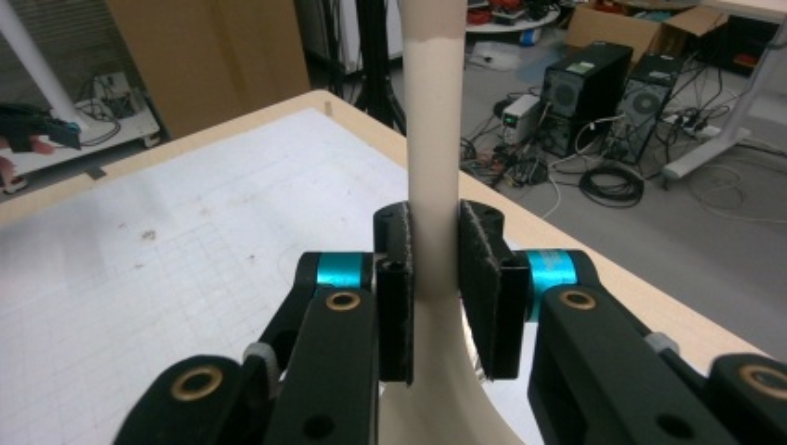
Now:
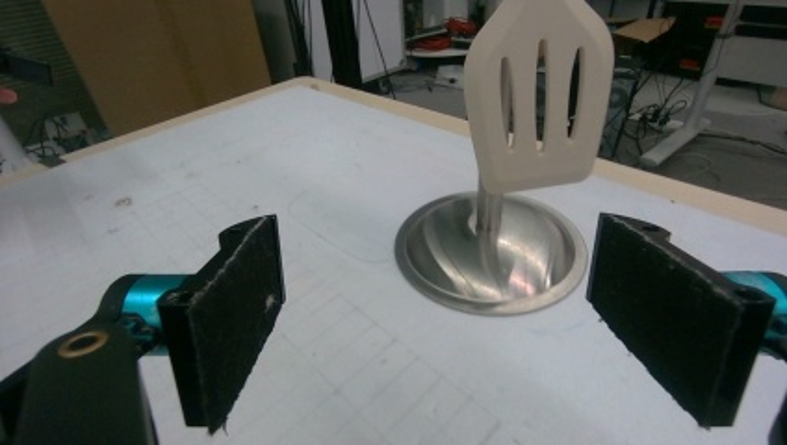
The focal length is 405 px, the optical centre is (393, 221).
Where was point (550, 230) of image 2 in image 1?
hidden
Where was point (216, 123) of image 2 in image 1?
[233, 149]
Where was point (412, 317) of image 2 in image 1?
hidden
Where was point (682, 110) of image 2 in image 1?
[722, 115]
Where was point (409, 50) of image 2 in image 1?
hidden
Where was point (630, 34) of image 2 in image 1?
[682, 25]
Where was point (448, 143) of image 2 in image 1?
hidden
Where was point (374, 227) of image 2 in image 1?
hidden
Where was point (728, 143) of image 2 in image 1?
[765, 158]
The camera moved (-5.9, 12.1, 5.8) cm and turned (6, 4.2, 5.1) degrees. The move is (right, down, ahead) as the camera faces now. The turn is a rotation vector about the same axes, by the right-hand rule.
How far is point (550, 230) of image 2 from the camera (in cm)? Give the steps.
In image 1: hidden, so can't triangulate
Estimated depth ~ 31.4 cm
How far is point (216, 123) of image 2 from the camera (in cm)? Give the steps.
In image 1: (233, 149)
Lens distortion: small
With the camera's turn undone = (233, 149) rotated by (-6, -4.2, -5.1) degrees = (196, 207)
Shift in y = 207 - 123 = 84 px
Pixels from centre = 207 - 221 = -14 px
Depth = (focal length * move down - pixels from centre * move ahead) / shift = (405 * 12.1 - (-14) * 5.8) / 84 = (4900.5 - (-81.2)) / 84 = 4981.7 / 84 = 59.3 cm
